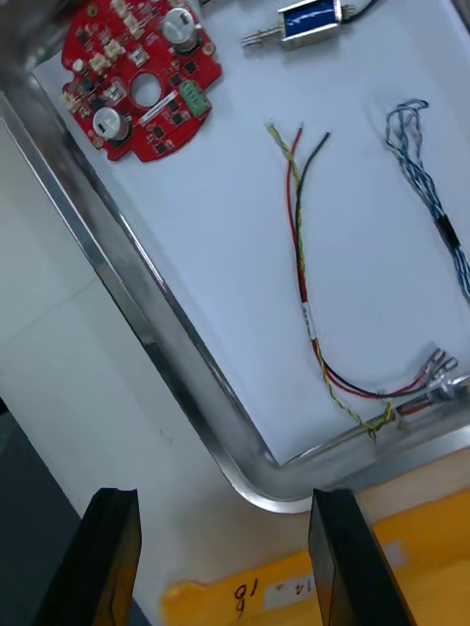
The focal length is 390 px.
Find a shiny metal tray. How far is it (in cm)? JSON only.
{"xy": [26, 35], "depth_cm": 22.3}
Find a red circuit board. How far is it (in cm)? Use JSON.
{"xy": [171, 122], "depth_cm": 22.7}
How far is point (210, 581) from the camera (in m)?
0.287
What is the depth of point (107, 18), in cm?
21.4
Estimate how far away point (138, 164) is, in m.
0.238
